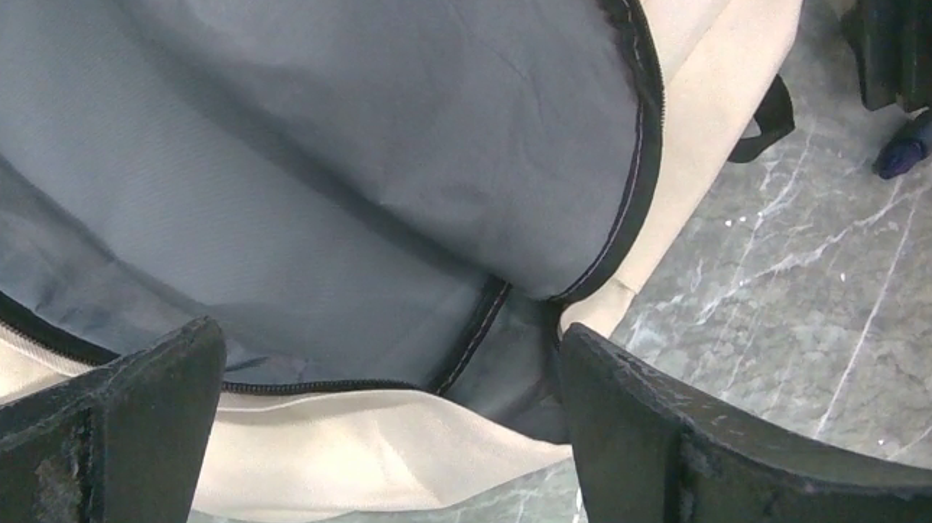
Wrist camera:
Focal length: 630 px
Query: From the camera, how far is the black strap @ (772,116)?
Result: 12.7in
Query: In the direction the gripper is pointing, how far off is the bag @ (321,126)?
Result: 3.9in
Query: Test item: indicate whether the black strap @ (772,116) is located left or right of the gripper.
Result: right
